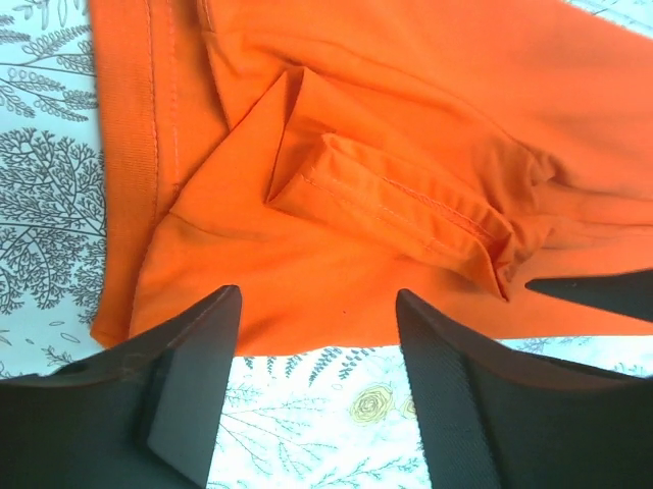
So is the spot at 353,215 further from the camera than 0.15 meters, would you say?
yes

